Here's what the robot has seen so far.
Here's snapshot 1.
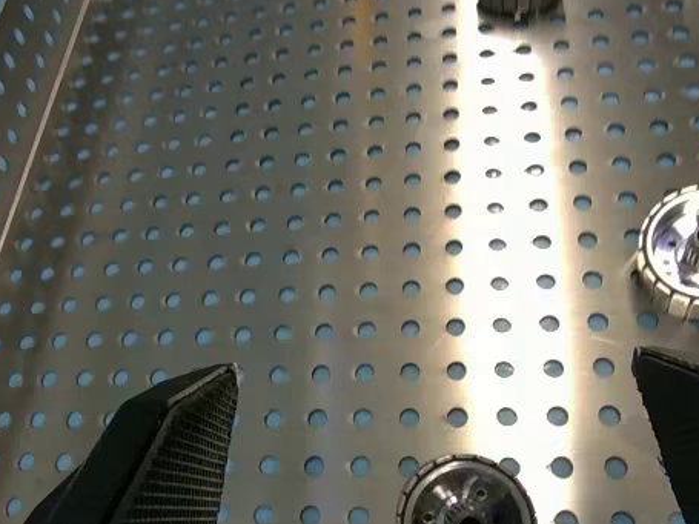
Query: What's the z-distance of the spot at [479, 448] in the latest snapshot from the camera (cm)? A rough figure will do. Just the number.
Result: 20
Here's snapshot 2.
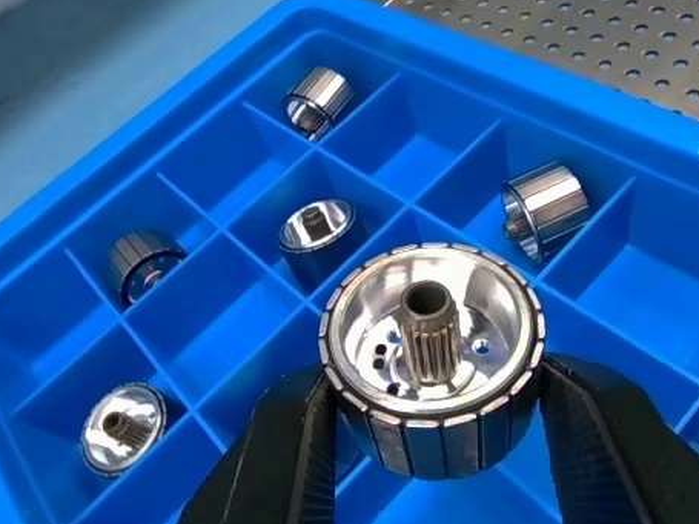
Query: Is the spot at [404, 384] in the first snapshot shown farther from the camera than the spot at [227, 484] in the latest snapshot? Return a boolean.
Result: True
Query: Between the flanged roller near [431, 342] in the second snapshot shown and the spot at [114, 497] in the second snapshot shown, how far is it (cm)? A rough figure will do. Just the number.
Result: 14
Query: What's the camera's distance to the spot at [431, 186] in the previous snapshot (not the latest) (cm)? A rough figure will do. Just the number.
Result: 26
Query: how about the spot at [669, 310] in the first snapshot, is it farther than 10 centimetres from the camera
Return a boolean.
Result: True
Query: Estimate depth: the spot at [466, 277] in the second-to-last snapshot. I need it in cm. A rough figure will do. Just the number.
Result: 24
